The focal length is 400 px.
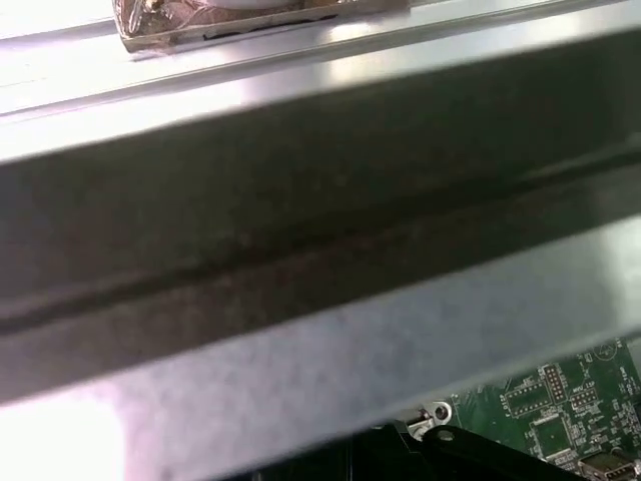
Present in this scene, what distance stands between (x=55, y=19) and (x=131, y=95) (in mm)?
57

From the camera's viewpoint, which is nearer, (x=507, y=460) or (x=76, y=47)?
(x=507, y=460)

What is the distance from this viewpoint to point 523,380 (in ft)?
0.58

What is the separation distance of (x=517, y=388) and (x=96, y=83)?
0.25m

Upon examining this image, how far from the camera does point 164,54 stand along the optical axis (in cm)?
20.8

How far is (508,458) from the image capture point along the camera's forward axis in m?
0.11

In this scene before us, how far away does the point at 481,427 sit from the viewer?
0.17 meters

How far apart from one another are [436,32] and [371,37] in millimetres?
39

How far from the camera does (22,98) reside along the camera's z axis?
0.20m

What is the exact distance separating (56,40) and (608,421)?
32.8 cm

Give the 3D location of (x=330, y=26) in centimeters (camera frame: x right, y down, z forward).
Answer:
(0.5, -12.3, 22.1)

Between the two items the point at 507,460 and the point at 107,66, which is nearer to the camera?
the point at 507,460

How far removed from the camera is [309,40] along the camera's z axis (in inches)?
8.62

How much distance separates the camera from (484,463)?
0.361ft

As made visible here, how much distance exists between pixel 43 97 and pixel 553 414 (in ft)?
0.95

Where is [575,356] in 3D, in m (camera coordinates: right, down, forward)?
(0.118, 0.051, 0.181)

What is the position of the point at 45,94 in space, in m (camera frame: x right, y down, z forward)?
(-0.141, -0.077, 0.201)

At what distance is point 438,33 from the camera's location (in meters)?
0.23

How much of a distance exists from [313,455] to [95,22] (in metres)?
0.23

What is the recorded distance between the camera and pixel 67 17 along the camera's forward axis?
206mm
